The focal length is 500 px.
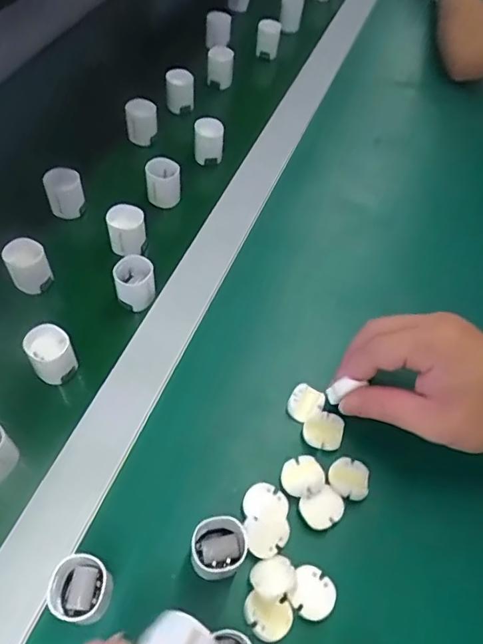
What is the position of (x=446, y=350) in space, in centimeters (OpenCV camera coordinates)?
(11.9, 1.6, 29.3)

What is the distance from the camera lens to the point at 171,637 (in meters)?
0.190

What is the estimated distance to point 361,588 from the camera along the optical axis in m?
0.306

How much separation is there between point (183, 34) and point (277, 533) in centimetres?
65.9

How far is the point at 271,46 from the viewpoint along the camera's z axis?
2.076ft

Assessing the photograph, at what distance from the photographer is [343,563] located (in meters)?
0.310

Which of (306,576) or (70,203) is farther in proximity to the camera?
(70,203)

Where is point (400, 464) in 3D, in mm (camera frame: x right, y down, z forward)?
(108, 97, 343)

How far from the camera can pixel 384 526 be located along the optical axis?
1.075 ft

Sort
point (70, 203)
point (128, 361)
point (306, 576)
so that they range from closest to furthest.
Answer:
1. point (306, 576)
2. point (70, 203)
3. point (128, 361)

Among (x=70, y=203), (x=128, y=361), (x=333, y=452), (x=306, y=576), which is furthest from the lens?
(x=128, y=361)

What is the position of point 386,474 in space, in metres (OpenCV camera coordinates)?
(0.098, 0.103, 0.339)

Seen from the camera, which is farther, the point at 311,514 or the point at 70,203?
the point at 70,203

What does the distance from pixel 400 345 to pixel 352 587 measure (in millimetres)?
150

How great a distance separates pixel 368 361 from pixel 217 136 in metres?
0.293

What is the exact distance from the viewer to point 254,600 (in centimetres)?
28.8

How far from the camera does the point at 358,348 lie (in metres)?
0.330

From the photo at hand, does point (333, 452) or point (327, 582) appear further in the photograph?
point (333, 452)

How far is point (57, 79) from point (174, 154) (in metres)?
0.396

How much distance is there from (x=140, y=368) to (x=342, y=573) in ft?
1.033

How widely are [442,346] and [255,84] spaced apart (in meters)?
0.494

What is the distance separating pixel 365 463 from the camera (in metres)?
0.338

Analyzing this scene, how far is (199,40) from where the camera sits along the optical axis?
65.6 cm
